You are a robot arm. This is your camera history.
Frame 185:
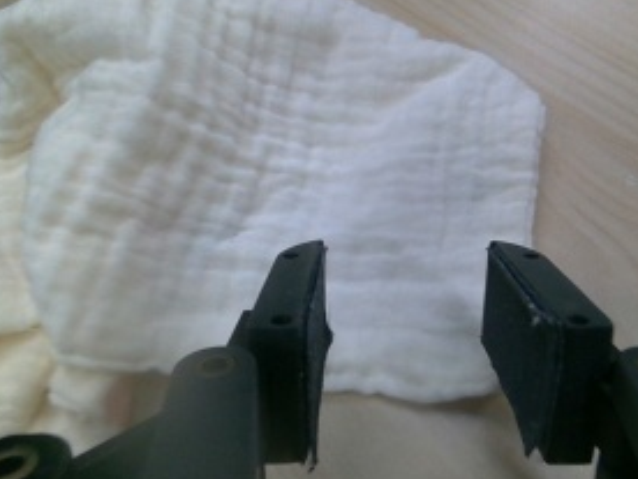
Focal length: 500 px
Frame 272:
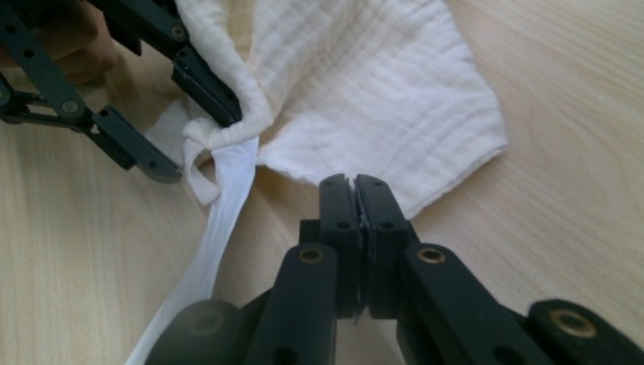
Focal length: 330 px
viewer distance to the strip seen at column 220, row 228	13.6 centimeters.
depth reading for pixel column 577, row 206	12.3 centimeters.
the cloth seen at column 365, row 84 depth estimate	16.4 centimeters.
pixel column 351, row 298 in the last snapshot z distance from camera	7.9 centimeters.
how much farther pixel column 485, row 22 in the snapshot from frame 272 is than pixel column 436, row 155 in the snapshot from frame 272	5.9 centimeters.
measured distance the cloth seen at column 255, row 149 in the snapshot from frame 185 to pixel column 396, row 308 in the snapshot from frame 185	6.6 centimeters.
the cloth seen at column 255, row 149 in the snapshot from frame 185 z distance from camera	15.7 centimeters.
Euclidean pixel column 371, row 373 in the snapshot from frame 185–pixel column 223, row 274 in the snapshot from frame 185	4.6 centimeters.
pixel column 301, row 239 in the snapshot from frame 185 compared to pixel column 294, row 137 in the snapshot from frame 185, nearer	Pixel column 301, row 239 in the snapshot from frame 185.
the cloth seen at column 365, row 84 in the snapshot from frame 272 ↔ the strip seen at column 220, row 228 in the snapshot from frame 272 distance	9.7 centimeters.
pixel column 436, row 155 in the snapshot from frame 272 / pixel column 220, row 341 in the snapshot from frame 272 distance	10.2 centimeters.
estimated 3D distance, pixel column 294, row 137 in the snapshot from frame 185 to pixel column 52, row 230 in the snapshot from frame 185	7.6 centimeters.
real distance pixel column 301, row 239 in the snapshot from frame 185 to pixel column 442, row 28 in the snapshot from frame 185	10.6 centimeters.
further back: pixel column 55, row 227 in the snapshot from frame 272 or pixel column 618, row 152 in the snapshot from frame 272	Pixel column 55, row 227 in the snapshot from frame 272.
